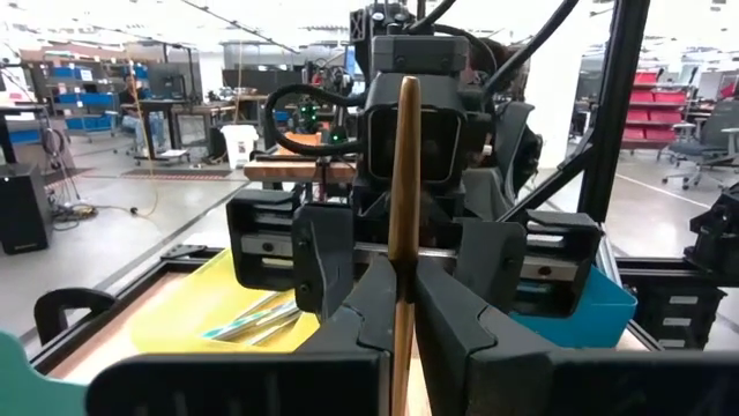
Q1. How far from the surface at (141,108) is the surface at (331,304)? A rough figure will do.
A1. Around 5.8 metres.

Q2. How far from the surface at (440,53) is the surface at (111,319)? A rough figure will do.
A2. Around 0.5 metres.

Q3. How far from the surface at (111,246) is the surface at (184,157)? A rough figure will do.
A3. Around 2.6 metres.

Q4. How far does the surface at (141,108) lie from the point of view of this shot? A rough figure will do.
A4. Around 4.9 metres.

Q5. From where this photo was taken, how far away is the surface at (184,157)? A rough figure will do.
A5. Around 5.1 metres.

